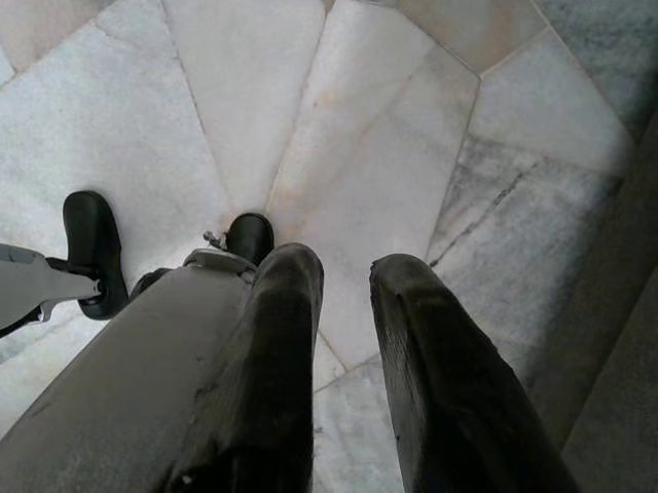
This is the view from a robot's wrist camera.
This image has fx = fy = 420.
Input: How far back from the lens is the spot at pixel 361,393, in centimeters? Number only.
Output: 68.3
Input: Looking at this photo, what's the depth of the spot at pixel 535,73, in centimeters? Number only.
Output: 60.0
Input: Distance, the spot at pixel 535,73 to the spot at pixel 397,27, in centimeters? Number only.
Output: 21.1
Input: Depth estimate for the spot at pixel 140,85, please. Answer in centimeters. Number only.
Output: 60.8
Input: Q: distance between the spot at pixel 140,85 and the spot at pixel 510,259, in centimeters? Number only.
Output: 61.7
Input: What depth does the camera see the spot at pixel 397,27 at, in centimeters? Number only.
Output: 58.9
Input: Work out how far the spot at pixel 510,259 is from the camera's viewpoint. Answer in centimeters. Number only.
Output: 64.7
